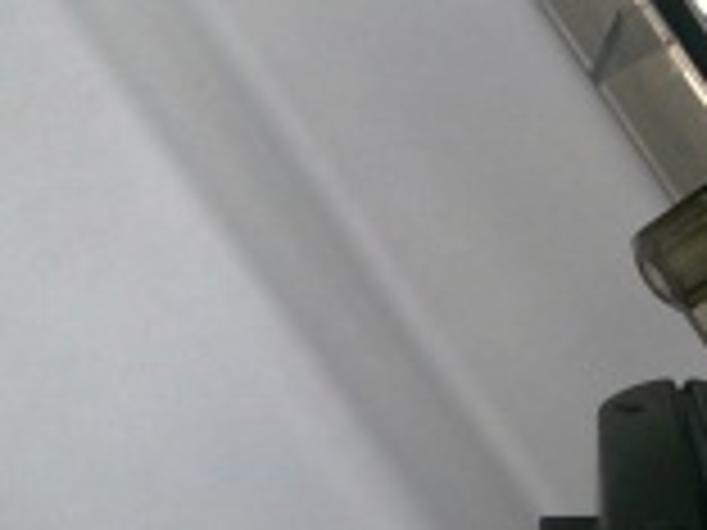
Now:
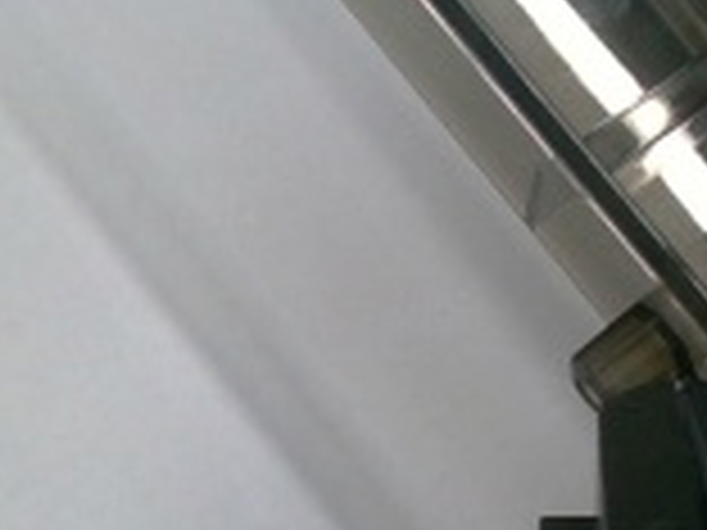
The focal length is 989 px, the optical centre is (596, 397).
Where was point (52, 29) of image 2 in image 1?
out of view
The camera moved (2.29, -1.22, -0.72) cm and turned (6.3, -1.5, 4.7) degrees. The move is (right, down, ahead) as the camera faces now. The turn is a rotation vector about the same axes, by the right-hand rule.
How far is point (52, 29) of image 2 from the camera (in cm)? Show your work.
In image 1: out of view, so can't triangulate
Depth by eye: about 19.4 cm
